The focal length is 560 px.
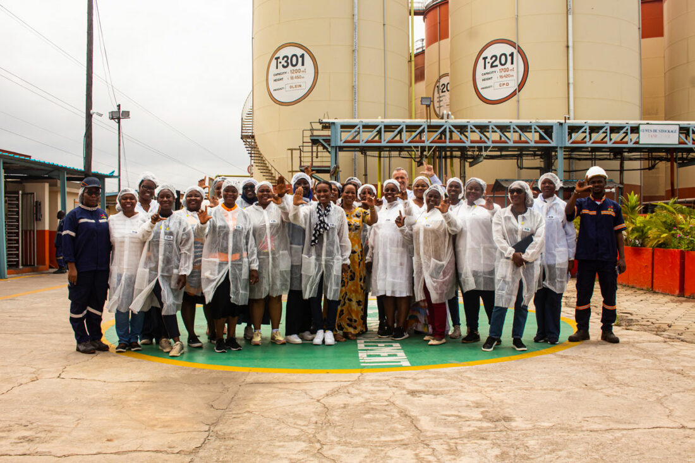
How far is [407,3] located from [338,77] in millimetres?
5527

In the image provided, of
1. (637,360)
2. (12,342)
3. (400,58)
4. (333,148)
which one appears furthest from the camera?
(400,58)

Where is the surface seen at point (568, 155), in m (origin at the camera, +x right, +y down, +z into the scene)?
(10.15, -3.49, 25.69)

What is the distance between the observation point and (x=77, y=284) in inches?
243

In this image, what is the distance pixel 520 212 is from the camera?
6.32 m

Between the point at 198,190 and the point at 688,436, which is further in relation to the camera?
the point at 198,190

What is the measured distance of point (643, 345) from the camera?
6.38m

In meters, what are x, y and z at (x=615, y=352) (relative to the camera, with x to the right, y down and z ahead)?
(2.92, 1.32, 6.09)

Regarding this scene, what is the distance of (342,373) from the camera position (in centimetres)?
538

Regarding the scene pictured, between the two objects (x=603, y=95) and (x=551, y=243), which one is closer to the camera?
(x=551, y=243)

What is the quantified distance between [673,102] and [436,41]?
13.3 meters

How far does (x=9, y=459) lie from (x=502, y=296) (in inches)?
186

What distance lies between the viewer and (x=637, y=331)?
23.9ft

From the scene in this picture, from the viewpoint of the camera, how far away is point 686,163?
86.1ft

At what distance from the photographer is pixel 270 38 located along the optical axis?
24688 millimetres

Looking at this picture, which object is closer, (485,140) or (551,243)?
(551,243)

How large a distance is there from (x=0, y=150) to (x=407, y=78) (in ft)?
56.4

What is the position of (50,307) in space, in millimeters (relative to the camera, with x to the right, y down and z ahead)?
(-5204, 1327, 9781)

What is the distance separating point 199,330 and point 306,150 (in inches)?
726

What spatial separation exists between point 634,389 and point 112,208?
29.9 m

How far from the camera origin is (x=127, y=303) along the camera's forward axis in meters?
6.20

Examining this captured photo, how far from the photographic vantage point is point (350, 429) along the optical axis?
3824mm

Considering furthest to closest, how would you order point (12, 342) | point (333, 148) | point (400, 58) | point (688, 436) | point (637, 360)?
point (400, 58)
point (333, 148)
point (12, 342)
point (637, 360)
point (688, 436)
